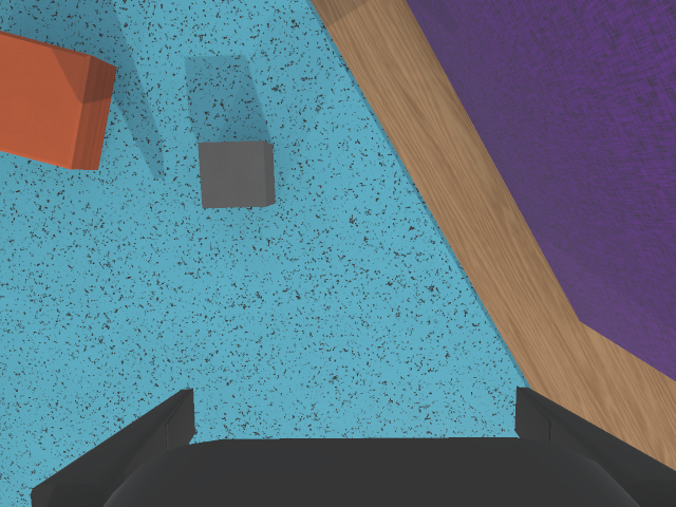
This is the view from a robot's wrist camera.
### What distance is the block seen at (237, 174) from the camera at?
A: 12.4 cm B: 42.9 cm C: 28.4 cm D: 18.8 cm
D

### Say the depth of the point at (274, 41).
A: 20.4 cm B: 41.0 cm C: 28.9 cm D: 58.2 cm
A

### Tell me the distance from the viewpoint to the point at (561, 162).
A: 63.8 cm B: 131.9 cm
A

